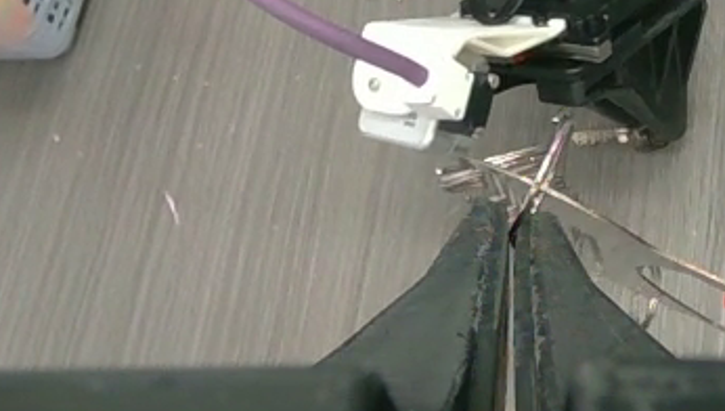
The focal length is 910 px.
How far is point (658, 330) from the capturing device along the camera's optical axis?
430 millimetres

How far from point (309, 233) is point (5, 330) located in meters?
0.227

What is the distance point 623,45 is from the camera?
35.1 centimetres

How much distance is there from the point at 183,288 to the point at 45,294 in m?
0.109

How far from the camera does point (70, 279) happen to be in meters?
0.624

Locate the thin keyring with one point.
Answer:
[543,172]

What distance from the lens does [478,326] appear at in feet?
0.311

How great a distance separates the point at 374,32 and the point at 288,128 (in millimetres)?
231

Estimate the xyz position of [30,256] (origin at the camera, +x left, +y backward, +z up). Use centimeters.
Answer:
(21.4, -64.7, -3.1)

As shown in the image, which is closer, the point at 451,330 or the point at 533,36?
the point at 451,330

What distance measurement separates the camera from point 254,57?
60.1cm

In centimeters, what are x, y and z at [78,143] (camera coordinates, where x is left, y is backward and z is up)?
(18.9, -65.6, 4.4)

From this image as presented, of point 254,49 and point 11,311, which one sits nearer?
point 254,49

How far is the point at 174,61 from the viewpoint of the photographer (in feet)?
2.078

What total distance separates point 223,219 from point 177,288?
49 millimetres

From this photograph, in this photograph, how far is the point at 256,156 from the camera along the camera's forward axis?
22.76 inches

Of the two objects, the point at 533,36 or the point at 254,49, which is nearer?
the point at 533,36

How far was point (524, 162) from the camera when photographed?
0.475m
